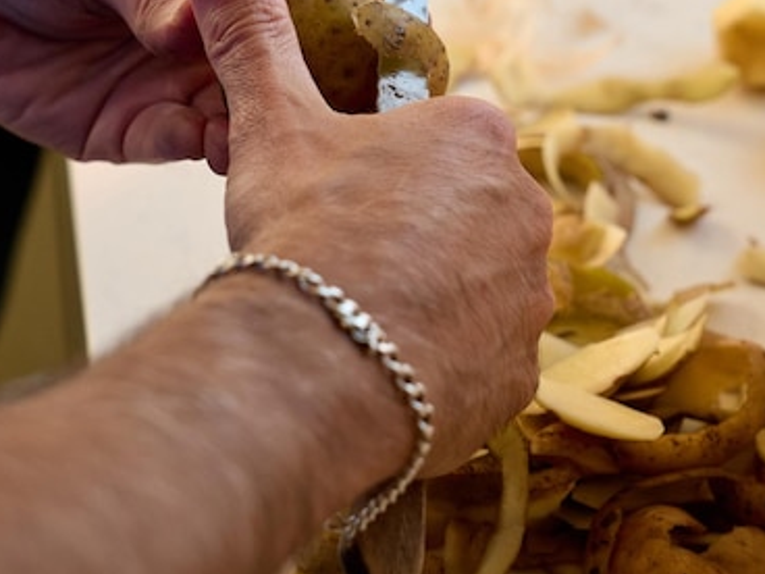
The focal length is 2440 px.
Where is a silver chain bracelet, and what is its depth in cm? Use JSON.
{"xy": [375, 348], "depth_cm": 63.2}
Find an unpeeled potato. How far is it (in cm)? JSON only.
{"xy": [358, 40], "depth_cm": 78.4}
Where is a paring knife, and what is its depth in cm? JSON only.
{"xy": [398, 523], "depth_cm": 68.2}
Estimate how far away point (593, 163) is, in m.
0.971
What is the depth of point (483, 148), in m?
0.713
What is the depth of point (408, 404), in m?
0.639
